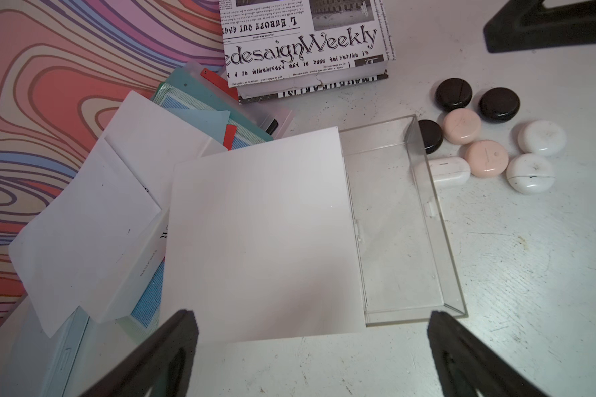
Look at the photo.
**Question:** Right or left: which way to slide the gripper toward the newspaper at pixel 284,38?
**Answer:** Left

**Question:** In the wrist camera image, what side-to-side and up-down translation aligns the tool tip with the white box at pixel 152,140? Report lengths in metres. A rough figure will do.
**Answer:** Left: 0.24 metres / up: 0.01 metres

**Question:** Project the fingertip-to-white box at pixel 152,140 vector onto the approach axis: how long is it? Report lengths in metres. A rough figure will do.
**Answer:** 0.26 metres

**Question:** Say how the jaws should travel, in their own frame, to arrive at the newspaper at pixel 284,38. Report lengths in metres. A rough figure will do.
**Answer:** Left: 0.06 metres / up: 0.14 metres / forward: 0.34 metres

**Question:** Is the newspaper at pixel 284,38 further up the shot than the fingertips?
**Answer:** Yes

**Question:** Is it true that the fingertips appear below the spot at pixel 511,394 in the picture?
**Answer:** No

